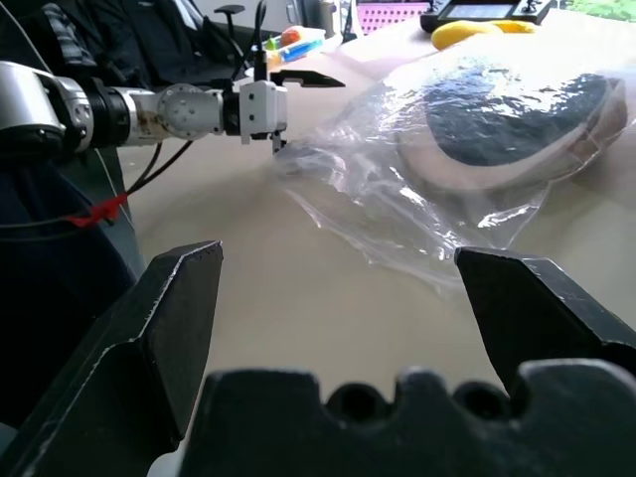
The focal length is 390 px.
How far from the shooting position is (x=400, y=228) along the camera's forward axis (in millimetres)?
320

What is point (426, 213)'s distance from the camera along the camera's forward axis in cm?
32.1

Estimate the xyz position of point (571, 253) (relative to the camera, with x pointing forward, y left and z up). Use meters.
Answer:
(0.264, -0.176, -0.011)

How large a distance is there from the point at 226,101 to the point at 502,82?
0.849 ft

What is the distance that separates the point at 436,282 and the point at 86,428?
25.1 cm

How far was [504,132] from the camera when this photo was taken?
0.320m

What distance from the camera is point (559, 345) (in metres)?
0.065

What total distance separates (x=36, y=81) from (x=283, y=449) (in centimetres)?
35.6

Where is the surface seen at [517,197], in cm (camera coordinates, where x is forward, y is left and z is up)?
(30.7, -16.1, 3.2)

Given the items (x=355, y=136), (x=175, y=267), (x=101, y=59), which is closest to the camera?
(x=175, y=267)

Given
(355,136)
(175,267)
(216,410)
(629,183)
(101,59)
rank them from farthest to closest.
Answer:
(101,59) > (355,136) > (629,183) > (175,267) > (216,410)

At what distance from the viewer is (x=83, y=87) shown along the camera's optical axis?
0.338 m

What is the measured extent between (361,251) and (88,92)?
0.893 ft

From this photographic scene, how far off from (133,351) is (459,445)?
0.150 ft

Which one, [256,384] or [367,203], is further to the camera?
[367,203]

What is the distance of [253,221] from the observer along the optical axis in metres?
0.377

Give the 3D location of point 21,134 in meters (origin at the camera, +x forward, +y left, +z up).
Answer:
(0.277, 0.208, 0.074)

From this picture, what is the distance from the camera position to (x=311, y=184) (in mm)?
396

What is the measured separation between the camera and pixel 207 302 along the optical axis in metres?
0.089

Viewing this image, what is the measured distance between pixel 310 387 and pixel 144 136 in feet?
1.294

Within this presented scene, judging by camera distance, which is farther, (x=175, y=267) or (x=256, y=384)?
(x=175, y=267)

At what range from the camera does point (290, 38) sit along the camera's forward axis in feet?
3.443
